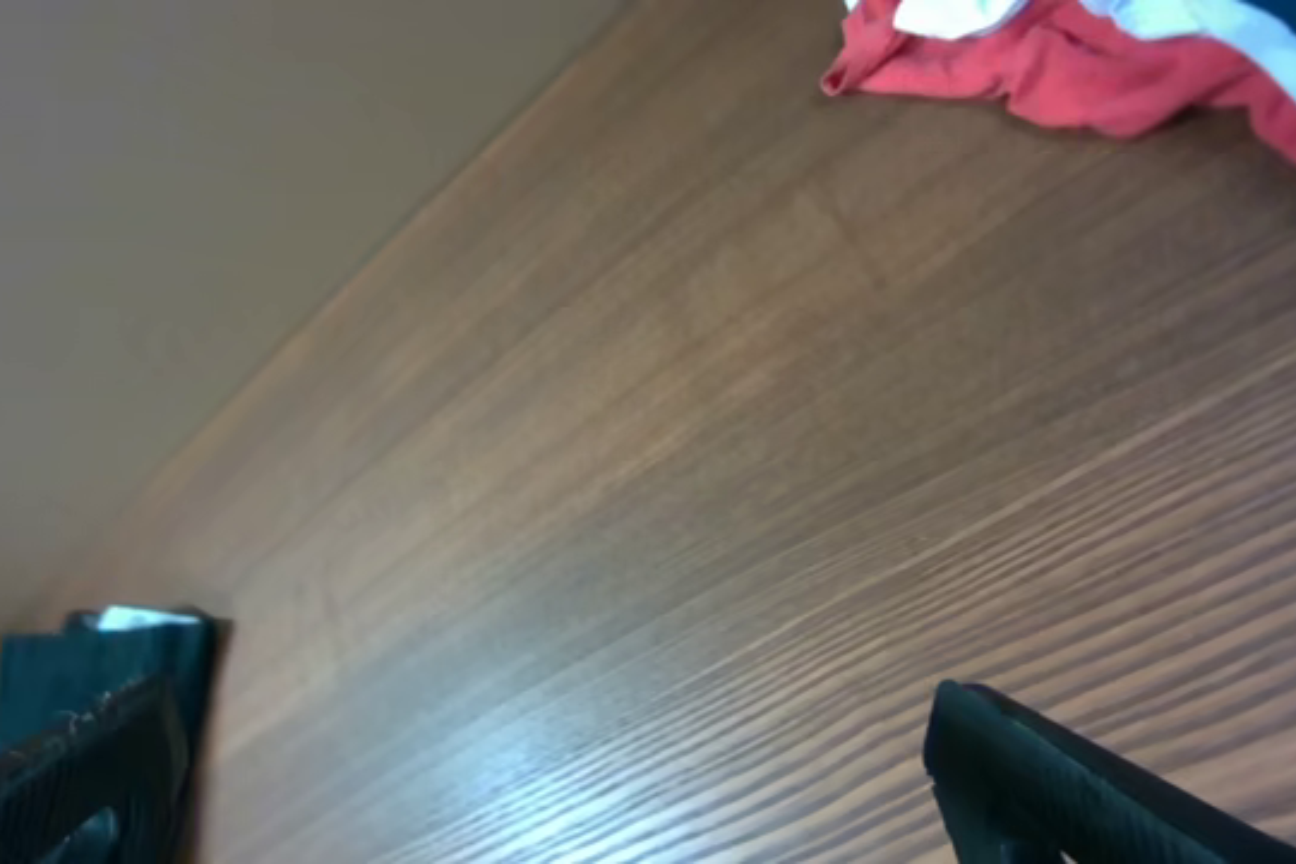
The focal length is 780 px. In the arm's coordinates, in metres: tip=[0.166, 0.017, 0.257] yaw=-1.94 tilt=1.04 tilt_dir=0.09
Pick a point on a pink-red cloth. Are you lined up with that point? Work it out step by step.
Pink-red cloth: pixel (1076, 75)
Going straight down, the gripper lands at: (1013, 783)
Error right in the picture ≈ 0.094 m
Error up in the picture ≈ 0.295 m
Picture right, in the arm's axes = (cos(yaw), sin(yaw)) = (cos(-1.94), sin(-1.94)) = (-0.361, -0.933)
Picture up, in the arm's axes = (-sin(yaw), cos(yaw)) = (0.933, -0.361)
Move = error right × picture right + error up × picture up = 0.094 × (-0.361, -0.933) + 0.295 × (0.933, -0.361) = (0.241, -0.194) m
Target = tip + move = (0.166, 0.017) + (0.241, -0.194) = (0.407, -0.177) m
Distance to move = √(0.241² + (-0.194)²) = 0.309 m
Lined up (within 0.02 m)? 0.309 ≥ 0.02, so no
